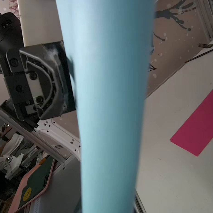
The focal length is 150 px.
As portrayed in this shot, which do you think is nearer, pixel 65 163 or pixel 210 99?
pixel 210 99

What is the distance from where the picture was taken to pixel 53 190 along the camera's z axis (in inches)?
29.68

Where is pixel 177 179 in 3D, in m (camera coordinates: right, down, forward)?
(0.200, 0.193, 0.441)

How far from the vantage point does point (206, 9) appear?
2.493ft

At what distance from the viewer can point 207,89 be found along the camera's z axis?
589 millimetres

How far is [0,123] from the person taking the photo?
0.836 m

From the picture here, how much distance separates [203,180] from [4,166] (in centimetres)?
145.4

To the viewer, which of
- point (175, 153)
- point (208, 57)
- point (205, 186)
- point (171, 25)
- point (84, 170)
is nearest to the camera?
point (84, 170)

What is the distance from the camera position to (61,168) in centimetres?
83.5

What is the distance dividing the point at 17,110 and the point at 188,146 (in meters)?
0.484

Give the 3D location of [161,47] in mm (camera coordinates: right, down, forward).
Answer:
(277, -277, 802)

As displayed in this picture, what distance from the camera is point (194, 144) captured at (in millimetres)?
478

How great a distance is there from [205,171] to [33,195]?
2.684 ft

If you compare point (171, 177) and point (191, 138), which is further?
point (191, 138)

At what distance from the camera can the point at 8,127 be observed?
2.834 feet

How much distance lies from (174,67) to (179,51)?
0.253ft

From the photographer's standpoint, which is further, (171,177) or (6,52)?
(171,177)

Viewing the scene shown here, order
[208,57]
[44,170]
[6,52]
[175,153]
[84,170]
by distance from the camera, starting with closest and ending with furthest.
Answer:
[84,170]
[6,52]
[175,153]
[208,57]
[44,170]

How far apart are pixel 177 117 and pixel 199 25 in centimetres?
51.5

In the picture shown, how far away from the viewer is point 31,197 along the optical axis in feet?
2.671

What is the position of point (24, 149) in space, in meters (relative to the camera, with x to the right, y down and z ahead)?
(-0.740, 0.363, 1.368)

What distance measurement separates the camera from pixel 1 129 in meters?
0.859

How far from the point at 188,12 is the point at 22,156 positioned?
1502 mm
